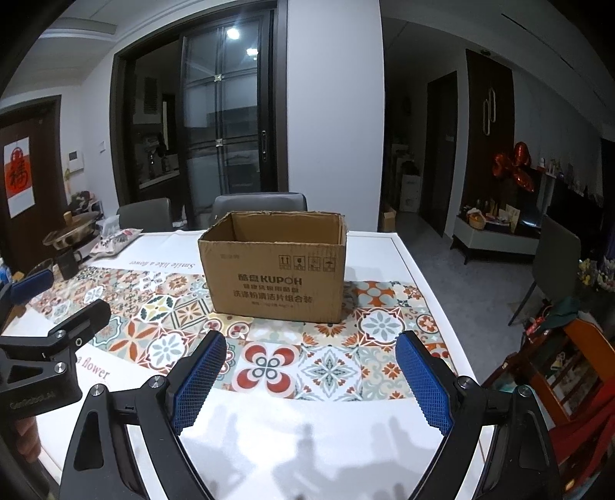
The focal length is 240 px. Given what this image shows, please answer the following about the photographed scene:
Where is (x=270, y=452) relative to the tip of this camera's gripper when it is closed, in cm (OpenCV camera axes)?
(-4.8, 17.7, 7.7)

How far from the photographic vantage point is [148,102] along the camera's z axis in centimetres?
177.8

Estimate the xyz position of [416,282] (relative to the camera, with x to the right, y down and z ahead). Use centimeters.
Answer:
(23.8, 3.8, 50.0)

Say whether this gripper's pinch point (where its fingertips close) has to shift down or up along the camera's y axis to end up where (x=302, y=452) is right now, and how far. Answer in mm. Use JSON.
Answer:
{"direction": "down", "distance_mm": 175}

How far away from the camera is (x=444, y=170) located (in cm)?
246.9

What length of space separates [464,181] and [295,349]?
249.2cm

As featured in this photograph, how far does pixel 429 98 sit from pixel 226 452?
3793 millimetres

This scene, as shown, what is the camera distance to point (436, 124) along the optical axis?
2478 millimetres

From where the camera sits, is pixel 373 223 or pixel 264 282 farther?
pixel 373 223

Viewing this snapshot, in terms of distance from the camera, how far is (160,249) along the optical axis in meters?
0.67

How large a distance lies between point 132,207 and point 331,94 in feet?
4.08

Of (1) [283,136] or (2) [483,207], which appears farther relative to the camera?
(2) [483,207]

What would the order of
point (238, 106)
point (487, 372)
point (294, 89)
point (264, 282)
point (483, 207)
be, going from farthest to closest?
point (483, 207), point (238, 106), point (294, 89), point (487, 372), point (264, 282)

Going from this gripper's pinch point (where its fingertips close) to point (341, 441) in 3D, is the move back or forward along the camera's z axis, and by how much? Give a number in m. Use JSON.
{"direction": "forward", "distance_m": 0.090}

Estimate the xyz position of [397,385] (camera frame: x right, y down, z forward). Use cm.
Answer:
(12.0, 16.7, 28.4)

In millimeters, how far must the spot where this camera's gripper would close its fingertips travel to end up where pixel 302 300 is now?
246

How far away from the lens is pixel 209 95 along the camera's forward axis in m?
1.23

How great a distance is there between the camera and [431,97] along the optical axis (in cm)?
237.0

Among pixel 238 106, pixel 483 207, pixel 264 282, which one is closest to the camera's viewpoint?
pixel 264 282

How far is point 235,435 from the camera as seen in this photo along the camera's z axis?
22.0cm

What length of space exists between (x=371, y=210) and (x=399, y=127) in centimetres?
291.1

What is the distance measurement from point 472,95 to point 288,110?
190.4cm

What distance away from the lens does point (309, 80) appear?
1.10 metres

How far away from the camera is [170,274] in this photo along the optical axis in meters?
0.54

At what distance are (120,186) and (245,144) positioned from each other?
120.8 cm

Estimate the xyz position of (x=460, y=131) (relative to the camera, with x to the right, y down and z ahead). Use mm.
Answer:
(1611, -1440, 1885)
